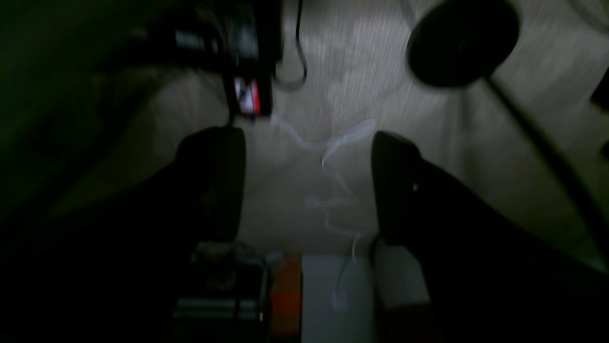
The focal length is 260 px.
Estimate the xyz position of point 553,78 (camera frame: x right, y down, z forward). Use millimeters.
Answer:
(272, -102, 281)

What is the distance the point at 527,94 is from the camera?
0.965 feet

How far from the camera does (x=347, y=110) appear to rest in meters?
0.32

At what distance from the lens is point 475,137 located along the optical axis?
0.34 meters

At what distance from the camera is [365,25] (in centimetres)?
25.1

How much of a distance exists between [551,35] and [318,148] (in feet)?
0.88

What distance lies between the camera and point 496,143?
343mm

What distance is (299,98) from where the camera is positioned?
30.6cm

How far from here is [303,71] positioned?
0.933 feet

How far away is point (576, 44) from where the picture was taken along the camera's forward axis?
25.7 cm

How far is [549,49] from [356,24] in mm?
200

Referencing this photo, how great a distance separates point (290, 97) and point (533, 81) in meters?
0.27

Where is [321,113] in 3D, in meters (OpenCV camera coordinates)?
(0.020, -0.072, 0.320)

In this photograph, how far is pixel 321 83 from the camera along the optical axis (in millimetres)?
293

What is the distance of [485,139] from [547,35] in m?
0.13

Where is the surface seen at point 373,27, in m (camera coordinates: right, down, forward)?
(0.066, -0.140, 0.252)
